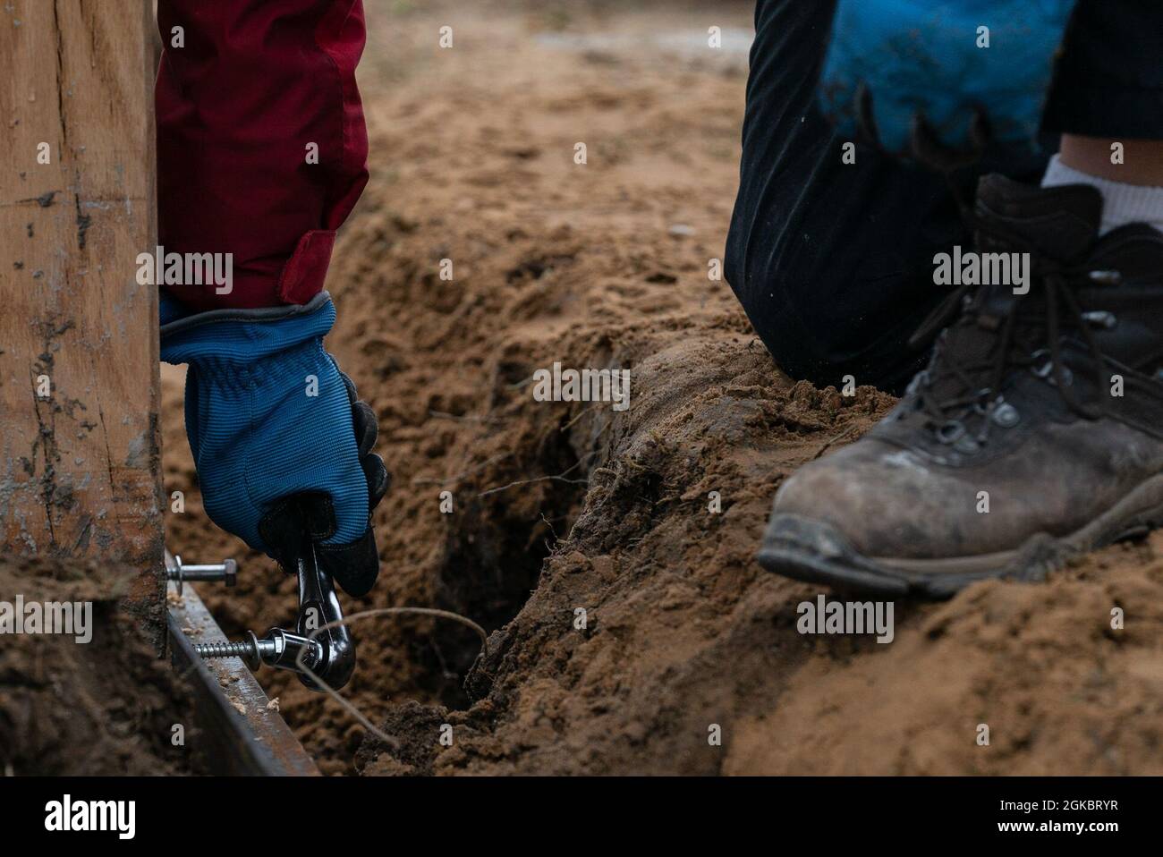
Need depth of the blue work glove at [280, 435] from the camera.
about 96.5 centimeters
